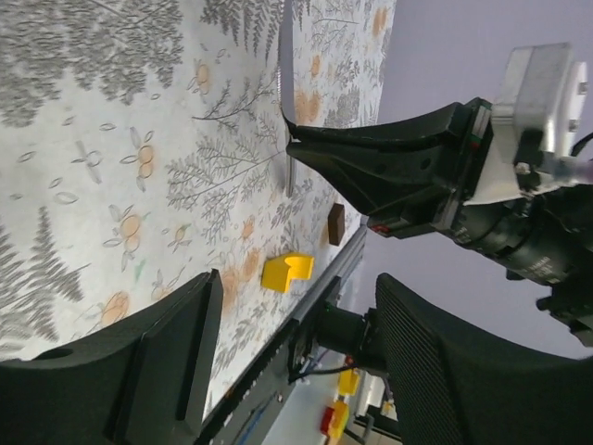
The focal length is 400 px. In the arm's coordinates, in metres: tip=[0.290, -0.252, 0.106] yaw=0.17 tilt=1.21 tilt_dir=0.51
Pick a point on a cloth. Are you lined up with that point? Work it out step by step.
Cloth: pixel (95, 138)
Where the gripper would land, going straight down: (98, 225)
Offset right in the picture ≈ 0.010 m
Offset up in the picture ≈ 0.038 m
Picture right, in the arm's axes = (cos(yaw), sin(yaw)) = (cos(0.17), sin(0.17)) = (0.986, 0.169)
Picture up, in the arm's axes = (-sin(yaw), cos(yaw)) = (-0.169, 0.986)
Move = offset right * picture right + offset up * picture up = 0.010 * (0.986, 0.169) + 0.038 * (-0.169, 0.986) = (0.003, 0.039) m
Goal = tip + move = (0.290, -0.252) + (0.003, 0.039) = (0.293, -0.213) m
Length of the move = sqrt(0.003^2 + 0.039^2) = 0.039 m
Lined up (within 0.02 m)? 0.039 >= 0.02, so no
